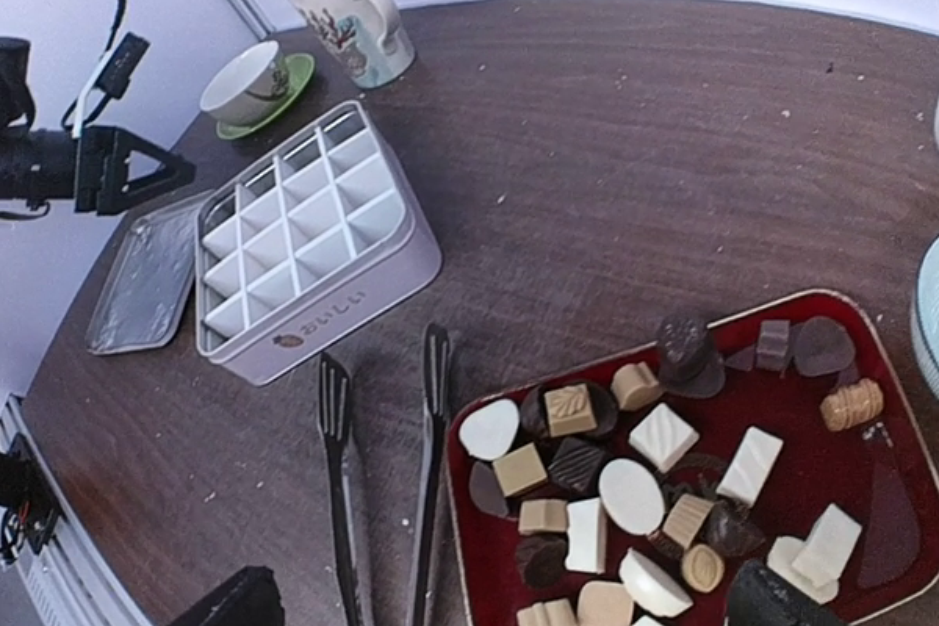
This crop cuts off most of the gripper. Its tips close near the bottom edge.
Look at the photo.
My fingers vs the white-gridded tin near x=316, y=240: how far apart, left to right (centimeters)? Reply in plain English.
Seen from the wrist camera, the white-gridded tin near x=316, y=240 is offset from the fingertips by 12.4 cm to the left.
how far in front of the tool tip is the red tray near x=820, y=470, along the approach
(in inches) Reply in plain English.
The along-axis distance from the fingertips to the red tray near x=820, y=470 works out to 4.4 in.
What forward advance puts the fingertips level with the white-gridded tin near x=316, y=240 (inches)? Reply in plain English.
The forward distance from the fingertips along the approach axis to the white-gridded tin near x=316, y=240 is 11.0 in.
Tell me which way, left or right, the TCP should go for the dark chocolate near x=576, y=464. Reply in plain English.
Relative to the gripper, the dark chocolate near x=576, y=464 is on the right.
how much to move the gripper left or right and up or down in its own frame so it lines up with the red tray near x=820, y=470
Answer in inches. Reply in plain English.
To line the gripper up with the red tray near x=820, y=470 in its own frame, it should move 6.4 in to the right and 2.8 in down.
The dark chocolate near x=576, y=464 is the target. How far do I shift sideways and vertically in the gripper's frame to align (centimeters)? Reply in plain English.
To line the gripper up with the dark chocolate near x=576, y=464 in its own frame, it should move 3.9 cm to the right and 8.1 cm down.
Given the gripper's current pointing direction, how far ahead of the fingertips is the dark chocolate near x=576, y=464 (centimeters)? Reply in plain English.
The along-axis distance from the fingertips to the dark chocolate near x=576, y=464 works out to 14.2 cm.
